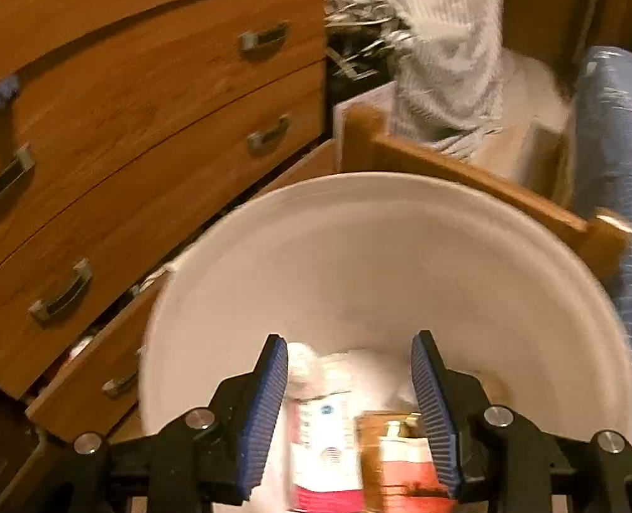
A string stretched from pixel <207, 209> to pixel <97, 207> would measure 8.0 in.
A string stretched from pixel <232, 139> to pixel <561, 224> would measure 18.4 in.
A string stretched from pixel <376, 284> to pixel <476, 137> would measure 41.9 in.
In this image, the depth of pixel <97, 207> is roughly 15.9 in.
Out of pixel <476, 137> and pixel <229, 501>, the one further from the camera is pixel <476, 137>.
